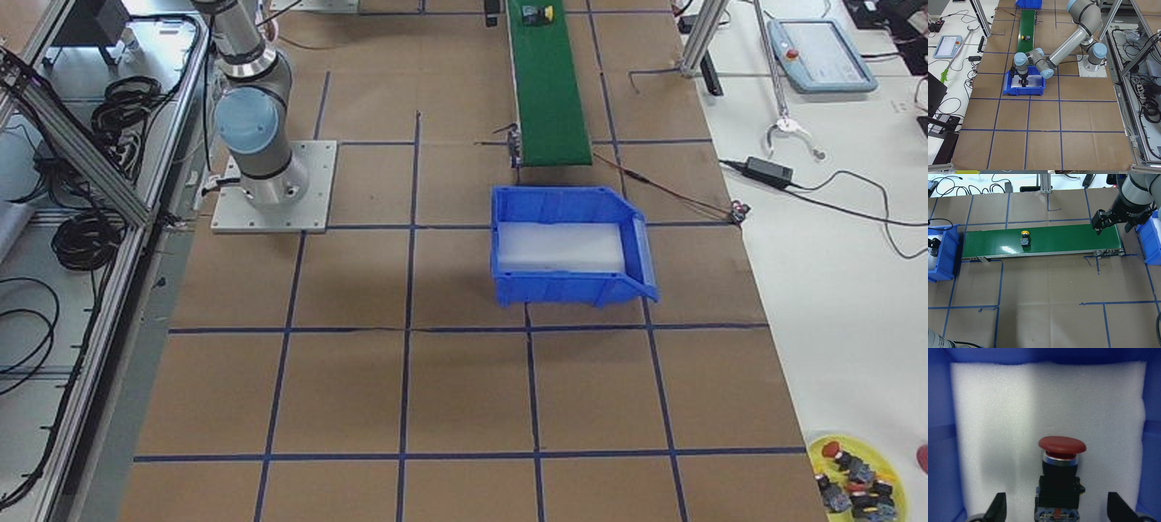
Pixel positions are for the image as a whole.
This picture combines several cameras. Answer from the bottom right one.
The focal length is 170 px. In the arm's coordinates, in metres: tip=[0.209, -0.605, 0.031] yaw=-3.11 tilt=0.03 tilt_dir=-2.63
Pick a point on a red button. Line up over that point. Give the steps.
Red button: pixel (1059, 473)
Going straight down, the gripper lands at: (1058, 495)
Gap right in the picture ≈ -0.001 m
Gap up in the picture ≈ 0.030 m
Picture right, in the arm's axes = (cos(yaw), sin(yaw)) = (cos(-3.11), sin(-3.11)) = (-1.000, -0.032)
Picture up, in the arm's axes = (-sin(yaw), cos(yaw)) = (0.032, -1.000)
Move = gap right * picture right + gap up * picture up = -0.001 * (-1.000, -0.032) + 0.030 * (0.032, -1.000) = (0.002, -0.030) m
Goal = tip + move = (0.209, -0.605) + (0.002, -0.030) = (0.211, -0.635) m
Length of the move = sqrt(0.002^2 + (-0.030)^2) = 0.030 m
Lined up before the move (within 0.02 m)? 0.030 >= 0.02, so no
